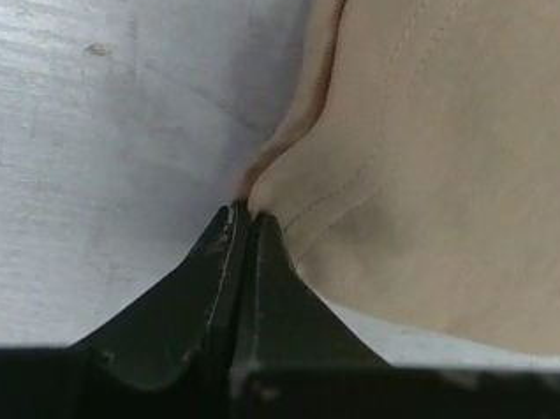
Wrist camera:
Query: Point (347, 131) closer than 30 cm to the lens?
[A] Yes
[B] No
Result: [A]
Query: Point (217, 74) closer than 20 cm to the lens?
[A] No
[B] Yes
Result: [B]
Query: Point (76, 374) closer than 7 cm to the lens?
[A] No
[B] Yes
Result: [B]
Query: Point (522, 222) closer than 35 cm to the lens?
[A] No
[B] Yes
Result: [B]
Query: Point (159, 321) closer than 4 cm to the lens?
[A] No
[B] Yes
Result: [A]
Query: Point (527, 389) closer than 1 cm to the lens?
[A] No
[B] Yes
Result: [A]
